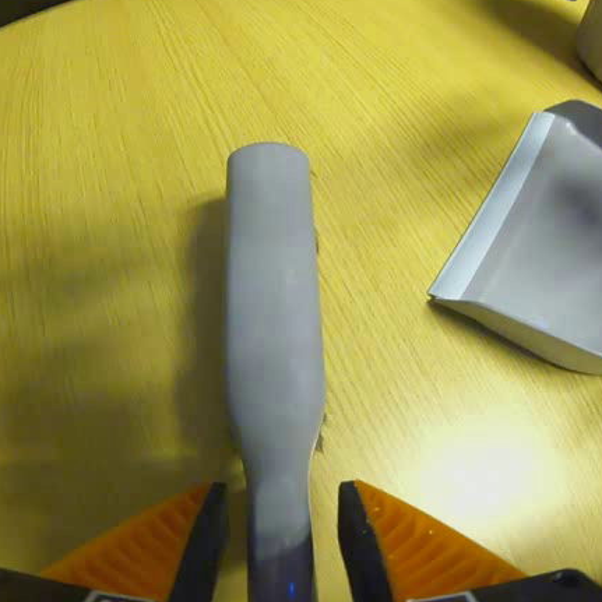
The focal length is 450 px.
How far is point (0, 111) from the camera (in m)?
0.26
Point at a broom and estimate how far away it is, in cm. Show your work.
Location: (273, 316)
Endpoints: (237, 442), (318, 441)
Size in the image = √((318 − 237)² + (442 − 441)²) = 81 px
Physical size ≈ 2.6 cm
Depth = focal length × physical size / size in the image = 450 × 2.6 / 81 = 14.4 cm
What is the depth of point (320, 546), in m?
0.15
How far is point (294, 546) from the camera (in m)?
0.12
